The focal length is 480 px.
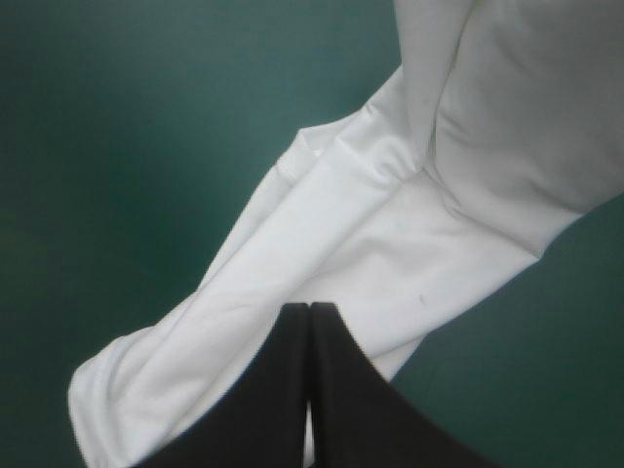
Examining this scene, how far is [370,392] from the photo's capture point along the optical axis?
7.8 cm

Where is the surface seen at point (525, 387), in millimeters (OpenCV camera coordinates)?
(131, 107, 294)

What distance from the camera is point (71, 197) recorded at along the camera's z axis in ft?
1.06

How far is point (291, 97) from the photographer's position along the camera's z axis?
31.9 cm

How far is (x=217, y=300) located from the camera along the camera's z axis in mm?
277

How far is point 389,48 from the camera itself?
0.32 metres

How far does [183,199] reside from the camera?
317 millimetres

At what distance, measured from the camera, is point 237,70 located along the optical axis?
323 mm

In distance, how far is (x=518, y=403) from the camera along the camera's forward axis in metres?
0.29

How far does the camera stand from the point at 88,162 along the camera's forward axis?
0.32 m

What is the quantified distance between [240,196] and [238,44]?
10.3 centimetres

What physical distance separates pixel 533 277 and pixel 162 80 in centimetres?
27.1

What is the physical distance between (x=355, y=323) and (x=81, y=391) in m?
0.17

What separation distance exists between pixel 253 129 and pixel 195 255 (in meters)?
0.09

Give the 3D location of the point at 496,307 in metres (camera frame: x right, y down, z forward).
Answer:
(0.116, 0.060, 0.300)

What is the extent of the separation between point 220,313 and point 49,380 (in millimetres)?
133

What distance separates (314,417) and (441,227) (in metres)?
0.21

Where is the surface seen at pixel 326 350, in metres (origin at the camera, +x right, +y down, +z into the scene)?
(0.003, 0.027, 0.091)
